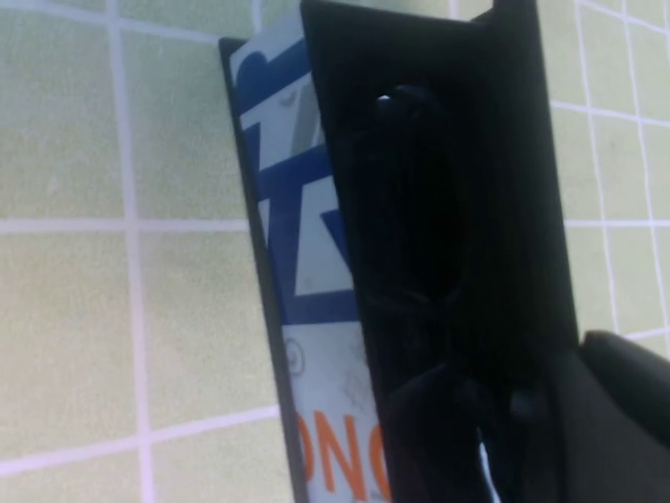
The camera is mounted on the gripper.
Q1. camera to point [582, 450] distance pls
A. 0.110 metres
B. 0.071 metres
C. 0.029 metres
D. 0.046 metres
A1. B

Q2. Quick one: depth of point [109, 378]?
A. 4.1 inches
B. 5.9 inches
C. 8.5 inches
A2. B

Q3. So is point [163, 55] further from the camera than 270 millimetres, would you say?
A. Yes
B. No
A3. B

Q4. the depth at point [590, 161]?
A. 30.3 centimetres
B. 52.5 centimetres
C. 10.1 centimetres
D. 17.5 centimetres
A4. A

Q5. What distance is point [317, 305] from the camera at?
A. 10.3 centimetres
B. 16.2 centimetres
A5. B

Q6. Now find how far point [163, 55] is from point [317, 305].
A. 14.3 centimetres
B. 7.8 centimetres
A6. B

